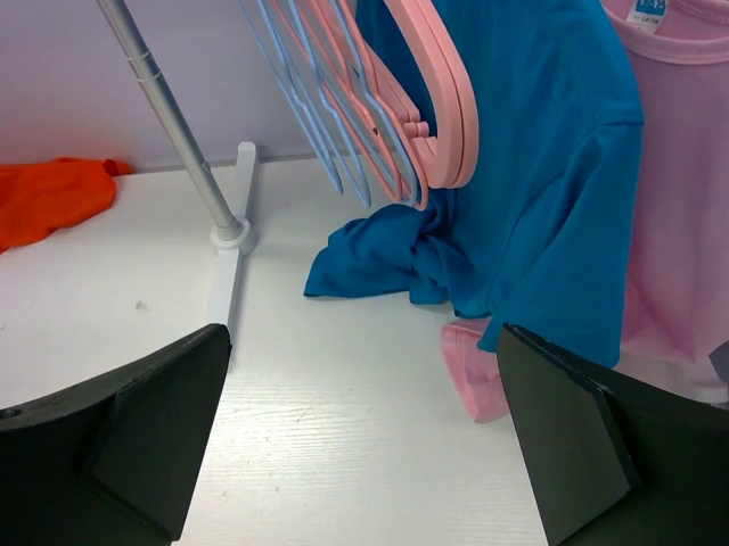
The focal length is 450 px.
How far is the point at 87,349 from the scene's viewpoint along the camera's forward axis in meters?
0.555

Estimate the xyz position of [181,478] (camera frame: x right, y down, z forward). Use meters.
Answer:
(-0.045, 0.053, 0.113)

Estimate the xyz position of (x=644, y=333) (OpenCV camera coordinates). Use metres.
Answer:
(0.256, 0.057, 0.401)

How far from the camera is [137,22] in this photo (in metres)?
0.569

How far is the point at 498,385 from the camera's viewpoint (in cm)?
45.2

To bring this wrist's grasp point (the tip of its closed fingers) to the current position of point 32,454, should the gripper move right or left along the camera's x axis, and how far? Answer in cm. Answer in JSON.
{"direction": "left", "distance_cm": 4.7}

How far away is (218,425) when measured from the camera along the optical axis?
476 millimetres

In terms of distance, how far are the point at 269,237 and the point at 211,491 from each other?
1.059 ft

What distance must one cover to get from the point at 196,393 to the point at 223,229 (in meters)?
0.485

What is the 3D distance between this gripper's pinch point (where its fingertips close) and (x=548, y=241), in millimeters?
150

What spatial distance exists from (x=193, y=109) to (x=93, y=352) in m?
0.373

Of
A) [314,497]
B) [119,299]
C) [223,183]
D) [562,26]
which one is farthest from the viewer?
[223,183]

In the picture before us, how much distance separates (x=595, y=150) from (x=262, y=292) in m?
0.440

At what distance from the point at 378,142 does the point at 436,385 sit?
28.9 centimetres

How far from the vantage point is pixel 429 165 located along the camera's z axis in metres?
0.250

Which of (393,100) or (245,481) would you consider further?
(245,481)

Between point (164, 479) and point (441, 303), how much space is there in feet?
1.417

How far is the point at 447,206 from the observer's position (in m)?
0.547

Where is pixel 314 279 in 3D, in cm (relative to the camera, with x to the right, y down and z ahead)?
(-5.6, 1.0, 55.4)

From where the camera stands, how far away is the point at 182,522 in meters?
0.114

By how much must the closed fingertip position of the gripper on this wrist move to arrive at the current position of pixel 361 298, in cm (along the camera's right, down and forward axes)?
(0.1, 1.2, 39.5)

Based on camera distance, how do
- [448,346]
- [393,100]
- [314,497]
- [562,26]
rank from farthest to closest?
[448,346] → [314,497] → [393,100] → [562,26]

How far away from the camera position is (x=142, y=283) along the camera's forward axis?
1.983 ft

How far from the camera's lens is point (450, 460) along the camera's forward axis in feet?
1.402

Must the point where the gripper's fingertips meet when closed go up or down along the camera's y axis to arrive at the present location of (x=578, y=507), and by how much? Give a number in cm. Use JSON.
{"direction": "down", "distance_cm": 2.9}

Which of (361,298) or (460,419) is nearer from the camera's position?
(460,419)

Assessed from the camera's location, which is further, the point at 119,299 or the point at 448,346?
the point at 119,299
